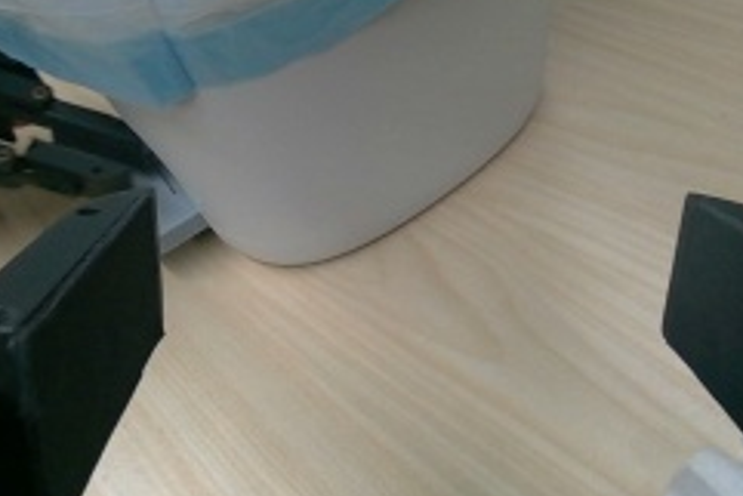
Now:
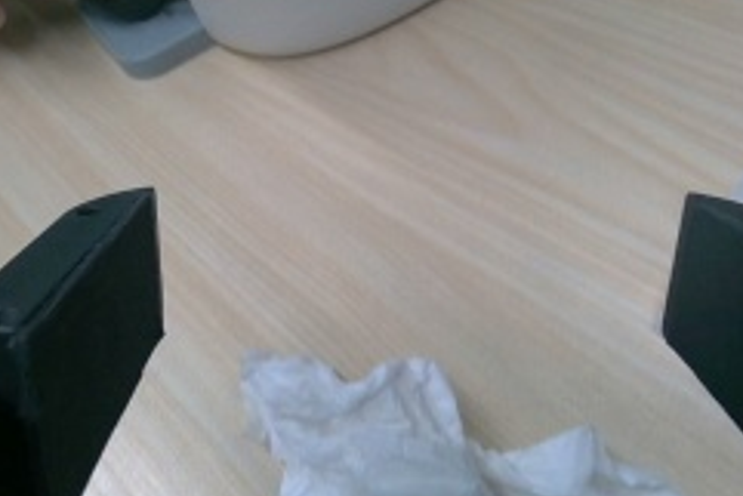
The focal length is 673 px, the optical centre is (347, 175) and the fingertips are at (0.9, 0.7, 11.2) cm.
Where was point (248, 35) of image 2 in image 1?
[262, 245]
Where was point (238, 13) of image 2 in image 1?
[252, 233]
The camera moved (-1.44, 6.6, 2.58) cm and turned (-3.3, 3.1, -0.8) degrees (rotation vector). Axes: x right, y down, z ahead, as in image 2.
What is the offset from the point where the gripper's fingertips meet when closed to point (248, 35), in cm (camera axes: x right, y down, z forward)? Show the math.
Same point in image 1: (262, 245)
Lens distortion: small
Without the rotation = (262, 245) rotated by (3.3, -3.1, 0.8) degrees = (224, 205)
Disparity in y = 205 − 35 = 170 px
Pixels from centre = 205 − 175 = 30 px
Depth = (focal length × move down − pixels from centre × move ahead) / disparity = (673 × 6.6 − 30 × 2.58) / 170 = (4441.8 − 77.4) / 170 = 4364.4 / 170 = 25.7 cm
Right of the camera = (x − centre x) × depth / focal length = (248 − 347) × 25.7 / 673 = -3.8 cm
Down from the camera = (y − centre y) × depth / focal length = (35 − 175) × 25.7 / 673 = -5.3 cm
Offset = (right, down, depth) − fingertips = (-3.8, -5.3, 25.7) − (0.9, 0.7, 11.2) = (-4.7, -6.0, 14.5) cm
Is that point where the fingertips would close? no
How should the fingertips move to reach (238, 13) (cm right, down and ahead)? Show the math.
Same point in image 1: (252, 233)
Lens distortion: small
Without the rotation = (252, 233) rotated by (3.3, -3.1, 0.8) degrees = (214, 193)
Disparity in y = 193 − 13 = 180 px
Pixels from centre = 193 − 175 = 18 px
Depth = (focal length × move down − pixels from centre × move ahead) / disparity = (673 × 6.6 − 18 × 2.58) / 180 = (4441.8 − 46.44) / 180 = 4395.36 / 180 = 24.4 cm
Right of the camera = (x − centre x) × depth / focal length = (238 − 347) × 24.4 / 673 = -4.0 cm
Down from the camera = (y − centre y) × depth / focal length = (13 − 175) × 24.4 / 673 = -5.9 cm
Offset = (right, down, depth) − fingertips = (-4.0, -5.9, 24.4) − (0.9, 0.7, 11.2) = (-4.9, -6.6, 13.2) cm
Is that point where the fingertips would close? no
